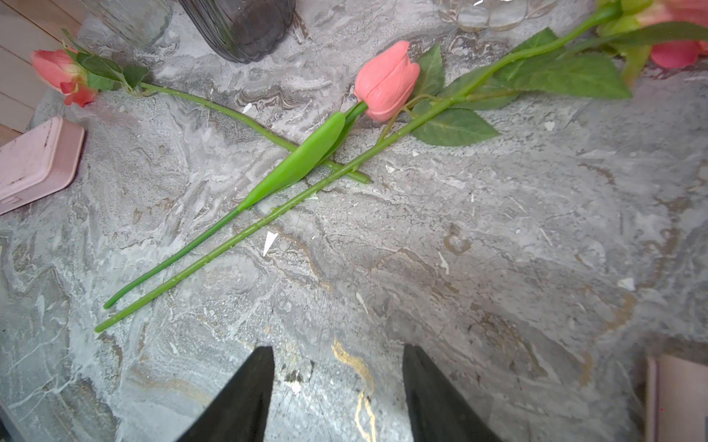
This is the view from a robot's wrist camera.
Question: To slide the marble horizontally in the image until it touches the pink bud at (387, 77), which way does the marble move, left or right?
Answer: left

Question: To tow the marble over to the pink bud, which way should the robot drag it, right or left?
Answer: left

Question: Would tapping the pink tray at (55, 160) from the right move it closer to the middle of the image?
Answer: no

